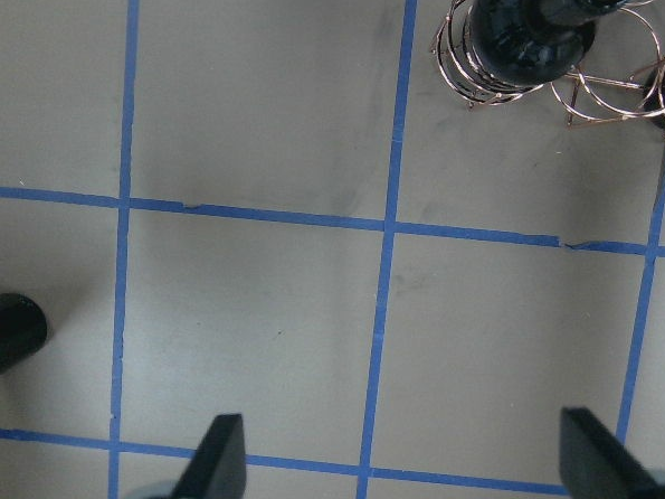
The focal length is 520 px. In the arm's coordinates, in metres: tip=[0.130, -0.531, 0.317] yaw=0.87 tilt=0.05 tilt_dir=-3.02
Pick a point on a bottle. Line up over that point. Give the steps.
Bottle: at (530, 22)
Where the gripper would land: (386, 273)
Gap right in the picture ≈ 0.074 m
Gap up in the picture ≈ 0.158 m
Picture right, in the arm's axes = (cos(yaw), sin(yaw)) = (cos(0.87), sin(0.87)) = (0.645, 0.764)
Picture up, in the arm's axes = (-sin(yaw), cos(yaw)) = (-0.764, 0.645)
Move = gap right × picture right + gap up × picture up = 0.074 × (0.645, 0.764) + 0.158 × (-0.764, 0.645) = (-0.073, 0.158) m
Goal = tip + move = (0.130, -0.531) + (-0.073, 0.158) = (0.057, -0.373) m
Distance to move = √((-0.073)² + 0.158²) = 0.174 m
Lined up before moving (within 0.02 m)? 0.174 ≥ 0.02, so no
